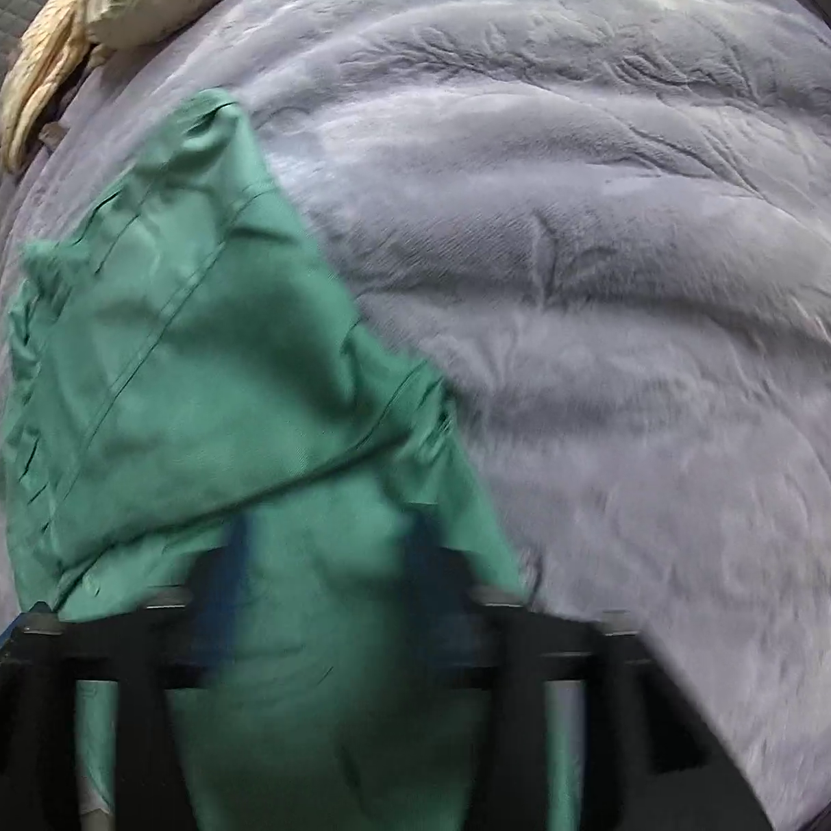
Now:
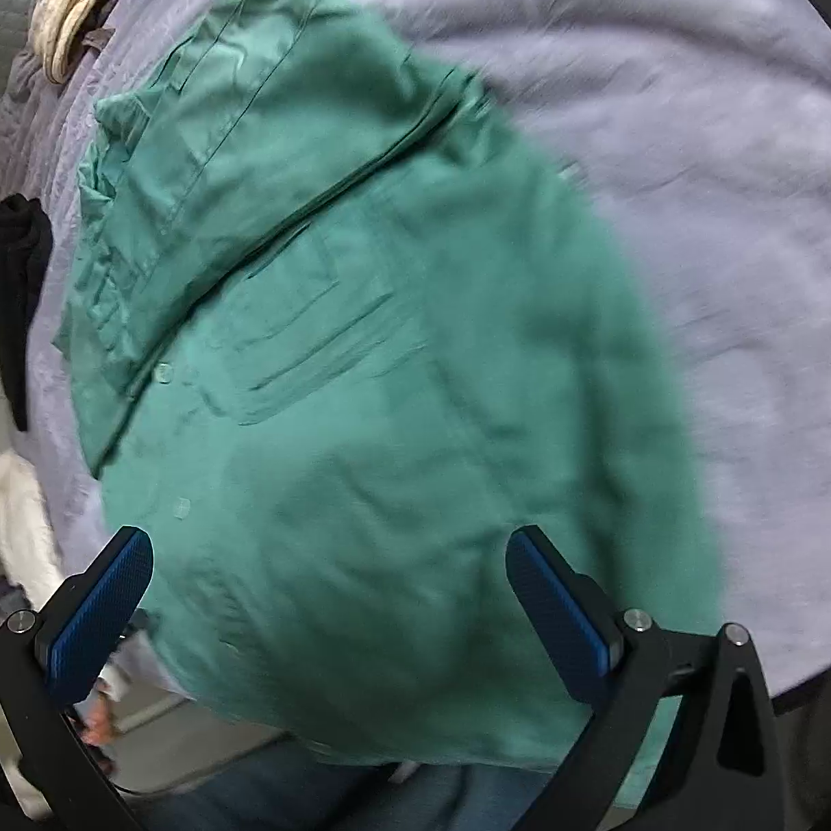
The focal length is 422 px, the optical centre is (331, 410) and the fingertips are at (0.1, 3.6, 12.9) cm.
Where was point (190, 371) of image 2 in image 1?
[115, 598]
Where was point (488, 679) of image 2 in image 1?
out of view
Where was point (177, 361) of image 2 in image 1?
[104, 581]
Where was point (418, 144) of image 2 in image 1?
[353, 463]
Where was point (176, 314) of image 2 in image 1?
[97, 546]
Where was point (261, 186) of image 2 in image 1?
[171, 465]
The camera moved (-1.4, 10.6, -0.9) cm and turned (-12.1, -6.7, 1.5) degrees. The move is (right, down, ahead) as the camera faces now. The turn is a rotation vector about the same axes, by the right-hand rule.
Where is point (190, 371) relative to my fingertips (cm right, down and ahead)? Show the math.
Same point in image 1: (115, 598)
Lens distortion: too large to triangulate
Depth: about 28.7 cm
Right of the camera: about -10.0 cm
Down from the camera: about -2.7 cm
Offset = (right, down, depth) - fingertips = (-10.0, -2.7, 28.7) - (0.1, 3.6, 12.9) = (-10.1, -6.3, 15.8) cm
Would the fingertips close on that exact spot? no
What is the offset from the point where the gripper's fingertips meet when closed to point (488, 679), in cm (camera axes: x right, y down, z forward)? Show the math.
Same point in image 1: out of view, so can't triangulate
Depth: about 13.3 cm
Right of the camera: about 6.2 cm
Down from the camera: about 10.6 cm
Offset = (right, down, depth) - fingertips = (6.2, 10.6, 13.3) - (0.1, 3.6, 12.9) = (6.1, 7.0, 0.4) cm
Would the fingertips close on that exact spot? no
